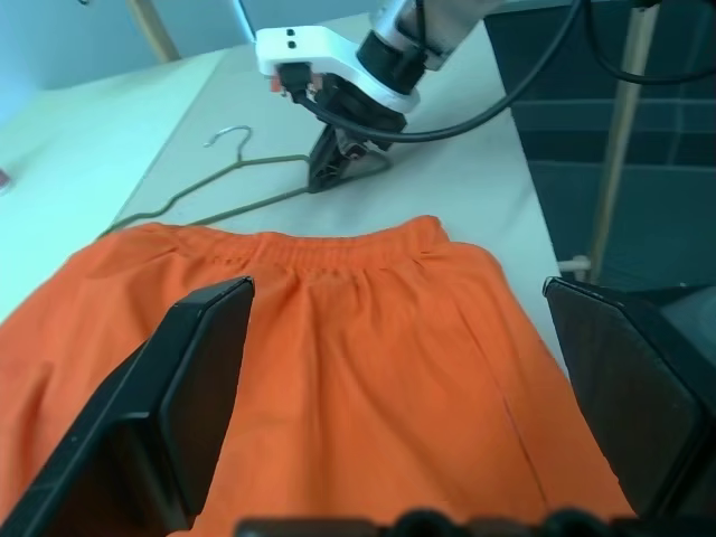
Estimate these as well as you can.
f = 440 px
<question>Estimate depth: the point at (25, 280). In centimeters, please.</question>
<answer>I'd estimate 39.6 centimeters.</answer>
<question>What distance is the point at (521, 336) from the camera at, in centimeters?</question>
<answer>20.6 centimeters, roughly.</answer>
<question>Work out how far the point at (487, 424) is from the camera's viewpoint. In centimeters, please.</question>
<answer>It's roughly 19.6 centimeters from the lens.</answer>
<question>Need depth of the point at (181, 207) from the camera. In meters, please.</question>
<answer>About 0.411 meters from the camera.</answer>
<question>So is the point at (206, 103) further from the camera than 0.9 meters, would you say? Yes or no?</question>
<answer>No</answer>
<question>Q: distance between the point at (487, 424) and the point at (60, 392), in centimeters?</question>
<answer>About 24.4 centimeters.</answer>
